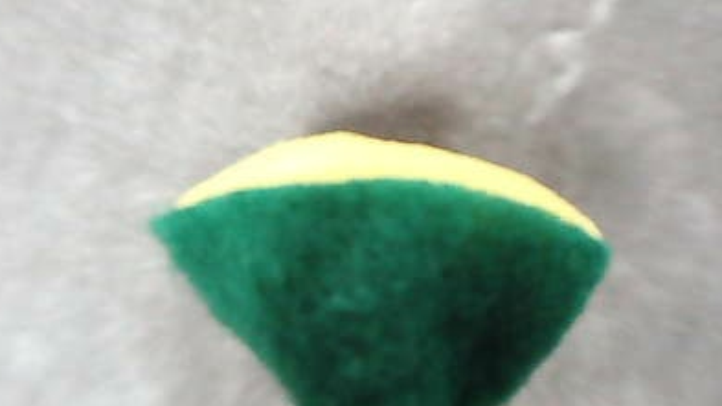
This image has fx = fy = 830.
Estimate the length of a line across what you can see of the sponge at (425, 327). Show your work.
Actual size ≈ 4.8 cm
Edges: (293, 403), (597, 229)
Size in the image = sqrt((597 - 293)^2 + (403 - 229)^2) = 350 px
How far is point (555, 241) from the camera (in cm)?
10.7
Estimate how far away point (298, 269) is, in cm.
10.1
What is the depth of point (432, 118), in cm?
14.4
